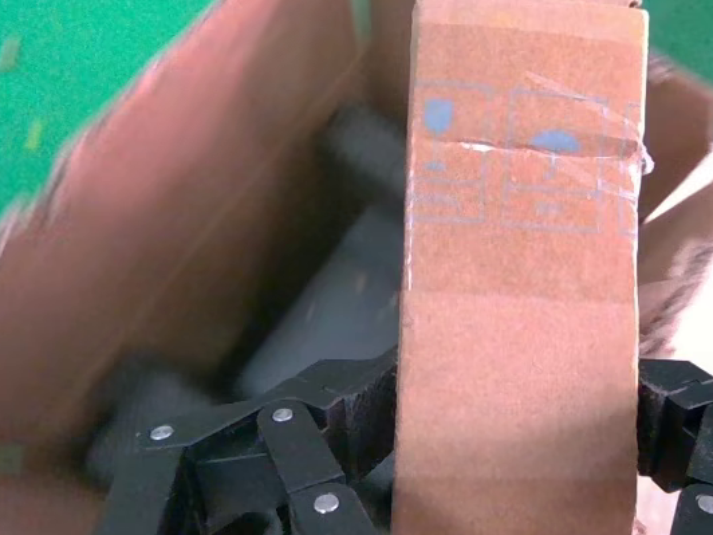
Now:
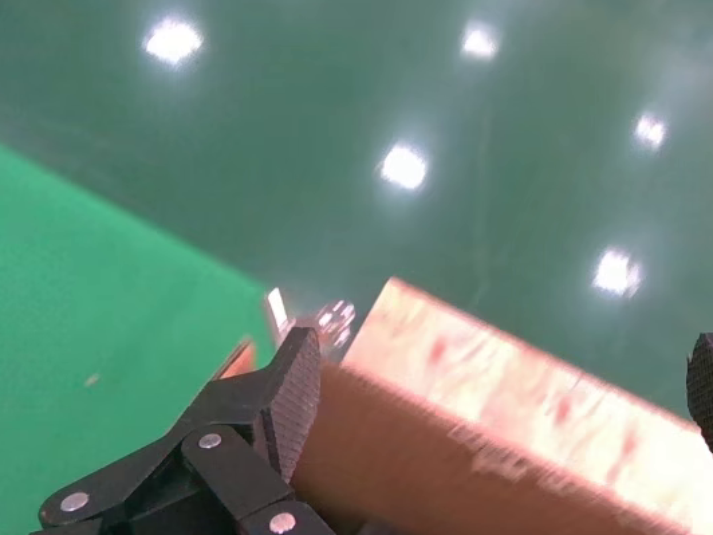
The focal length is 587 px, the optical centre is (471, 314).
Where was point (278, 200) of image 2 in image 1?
out of view
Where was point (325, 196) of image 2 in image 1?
out of view
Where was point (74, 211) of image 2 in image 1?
out of view
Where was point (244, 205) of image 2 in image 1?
out of view
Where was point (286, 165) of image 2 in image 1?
out of view
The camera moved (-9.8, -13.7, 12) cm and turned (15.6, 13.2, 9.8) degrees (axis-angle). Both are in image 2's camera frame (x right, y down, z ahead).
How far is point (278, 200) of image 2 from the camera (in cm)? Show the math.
Same point in image 1: out of view, so can't triangulate
Estimated depth: about 52.4 cm
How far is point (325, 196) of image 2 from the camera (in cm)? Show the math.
Same point in image 1: out of view, so can't triangulate
Estimated depth: about 53.9 cm
